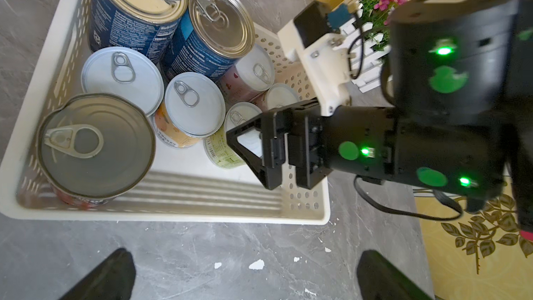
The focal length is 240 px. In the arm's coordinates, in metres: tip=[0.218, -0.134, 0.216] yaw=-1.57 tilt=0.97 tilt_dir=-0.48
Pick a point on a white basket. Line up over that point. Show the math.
White basket: at (191, 193)
Going straight down, the gripper lands at: (134, 237)
Offset right in the image ≈ 0.063 m
Offset up in the image ≈ 0.048 m
Image right, in the arm's axes = (cos(yaw), sin(yaw)) = (cos(-1.57), sin(-1.57)) = (0.001, -1.000)
Image up, in the arm's axes = (-sin(yaw), cos(yaw)) = (1.000, 0.001)
Move = offset right × image right + offset up × image up = 0.063 × (0.001, -1.000) + 0.048 × (1.000, 0.001) = (0.048, -0.063) m
Target = tip + move = (0.218, -0.134) + (0.048, -0.063) = (0.266, -0.197) m
Length of the move = √(0.048² + (-0.063)²) = 0.079 m
Lined up already (within 0.02 m)? 0.079 ≥ 0.02, so no
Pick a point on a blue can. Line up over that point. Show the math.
Blue can: at (213, 40)
Going straight down, the gripper lands at: (134, 237)
Offset right in the image ≈ 0.032 m
Offset up in the image ≈ 0.187 m
Image right, in the arm's axes = (cos(yaw), sin(yaw)) = (cos(-1.57), sin(-1.57)) = (0.001, -1.000)
Image up, in the arm's axes = (-sin(yaw), cos(yaw)) = (1.000, 0.001)
Move = offset right × image right + offset up × image up = 0.032 × (0.001, -1.000) + 0.187 × (1.000, 0.001) = (0.187, -0.032) m
Target = tip + move = (0.218, -0.134) + (0.187, -0.032) = (0.405, -0.166) m
Length of the move = √(0.187² + (-0.032)²) = 0.190 m
Lined up already (within 0.02 m)? 0.190 ≥ 0.02, so no
